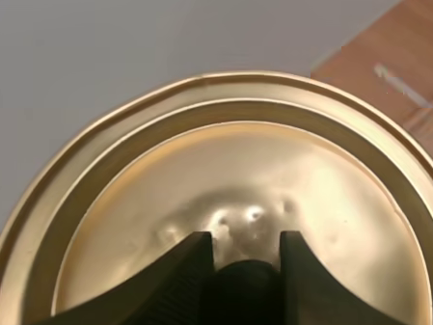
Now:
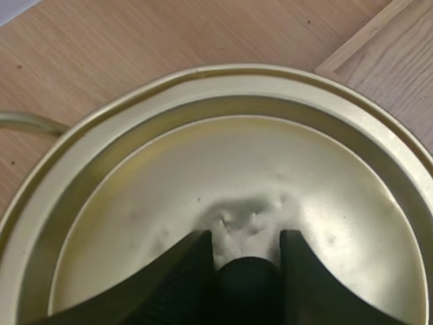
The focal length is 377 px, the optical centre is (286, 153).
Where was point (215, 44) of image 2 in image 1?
hidden
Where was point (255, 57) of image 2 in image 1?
hidden
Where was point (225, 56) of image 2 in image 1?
hidden
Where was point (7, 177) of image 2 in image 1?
hidden
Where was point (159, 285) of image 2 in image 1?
on the gripper
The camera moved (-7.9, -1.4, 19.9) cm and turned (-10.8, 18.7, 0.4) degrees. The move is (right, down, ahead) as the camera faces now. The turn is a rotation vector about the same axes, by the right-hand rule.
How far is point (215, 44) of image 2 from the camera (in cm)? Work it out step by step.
In image 1: hidden, so can't triangulate
Depth by eye ≈ 23.1 cm
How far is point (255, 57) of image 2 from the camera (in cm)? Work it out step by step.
In image 1: hidden, so can't triangulate
Depth by eye ≈ 23.2 cm
